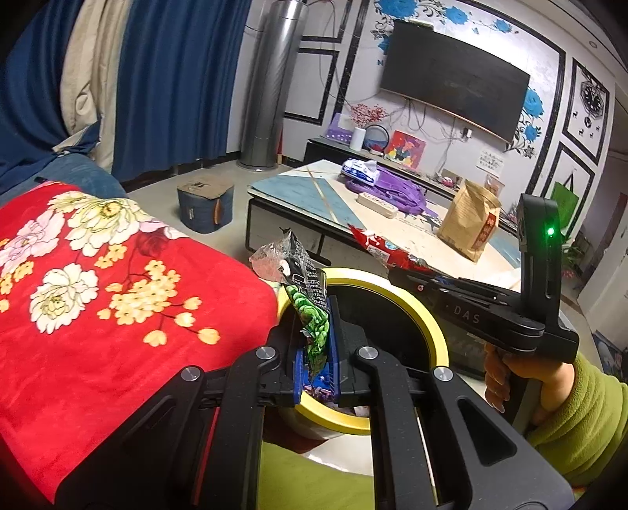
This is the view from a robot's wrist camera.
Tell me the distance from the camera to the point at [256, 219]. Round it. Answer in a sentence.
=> From the viewpoint of this photo, the point at [256, 219] is 87 cm away.
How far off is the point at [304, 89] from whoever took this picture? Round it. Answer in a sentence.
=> The point at [304, 89] is at a depth of 200 cm.
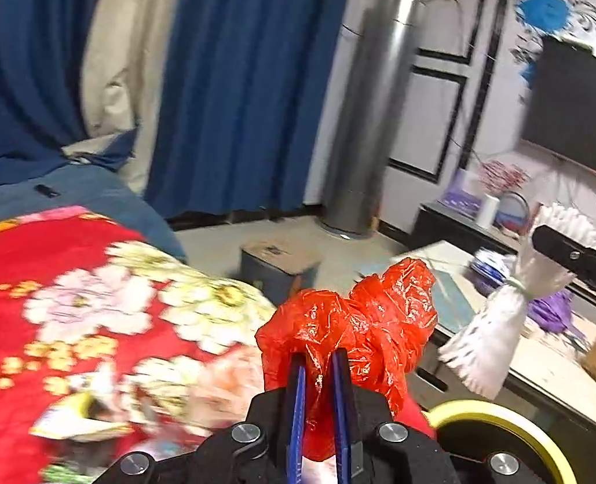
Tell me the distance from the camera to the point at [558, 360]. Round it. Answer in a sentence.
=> From the viewpoint of this photo, the point at [558, 360] is 73 cm away.
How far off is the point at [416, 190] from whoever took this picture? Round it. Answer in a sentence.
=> The point at [416, 190] is at a depth of 247 cm.
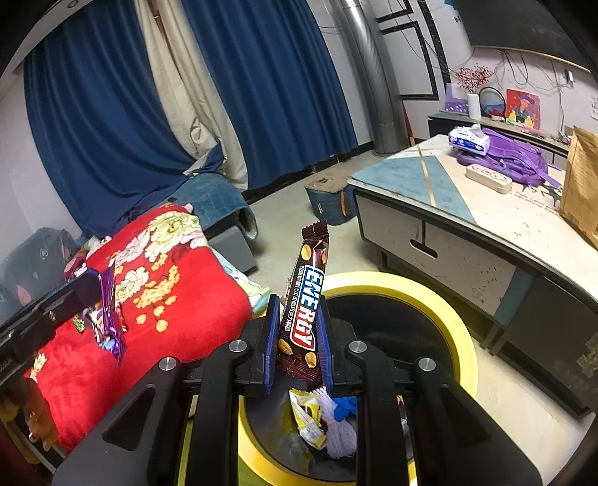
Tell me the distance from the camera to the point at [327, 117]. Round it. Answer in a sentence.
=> From the viewpoint of this photo, the point at [327, 117] is 188 cm away.
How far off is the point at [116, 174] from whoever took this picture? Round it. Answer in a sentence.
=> The point at [116, 174] is at a depth of 128 cm.
